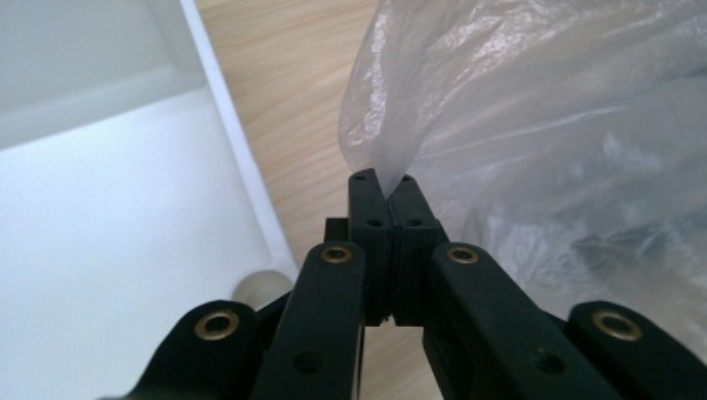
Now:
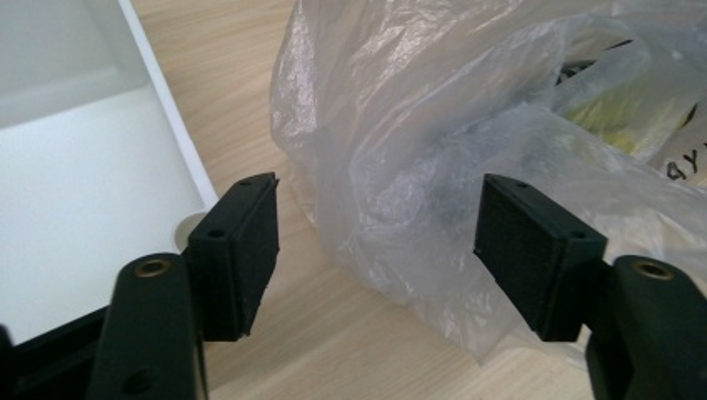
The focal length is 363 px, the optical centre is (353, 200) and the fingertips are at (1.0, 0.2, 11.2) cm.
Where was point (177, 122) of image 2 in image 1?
[235, 130]
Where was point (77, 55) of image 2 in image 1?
[133, 53]
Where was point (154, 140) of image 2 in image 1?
[209, 149]
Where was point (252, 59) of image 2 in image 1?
[320, 55]
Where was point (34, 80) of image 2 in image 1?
[89, 81]
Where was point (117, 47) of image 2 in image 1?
[174, 42]
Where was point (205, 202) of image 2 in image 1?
[273, 252]
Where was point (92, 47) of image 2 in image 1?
[149, 43]
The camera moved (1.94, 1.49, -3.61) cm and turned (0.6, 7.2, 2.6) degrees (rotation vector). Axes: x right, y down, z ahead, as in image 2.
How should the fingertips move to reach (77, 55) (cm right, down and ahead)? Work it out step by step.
Match in image 1: (133, 53)
Lens distortion: small, but there's too little parallax to triangulate reliably
Depth by eye ~ 21.9 cm
Right of the camera ~ -16.9 cm
Down from the camera ~ -8.8 cm
From the fingertips = (right, down, depth) - fingertips = (-16.9, -8.8, 21.9) - (1.0, 0.2, 11.2) = (-17.9, -9.0, 10.7) cm
Is that point where the fingertips would close? no
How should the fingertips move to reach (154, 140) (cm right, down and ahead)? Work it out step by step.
Match in image 1: (209, 149)
Lens distortion: small
Without the rotation = (209, 149) rotated by (-0.6, -7.2, -2.6) degrees = (151, 158)
Shift in y = 158 - 140 = 18 px
Pixels from centre = 158 - 200 = -42 px
Depth = (focal length * move down - pixels from centre * move ahead) / shift = (363 * 1.49 - (-42) * (-3.61)) / 18 = (540.87 - 151.62) / 18 = 389.25 / 18 = 21.6 cm
Right of the camera ~ -12.0 cm
Down from the camera ~ -3.6 cm
From the fingertips = (right, down, depth) - fingertips = (-12.0, -3.6, 21.6) - (1.0, 0.2, 11.2) = (-13.0, -3.8, 10.4) cm
Is that point where the fingertips would close? no
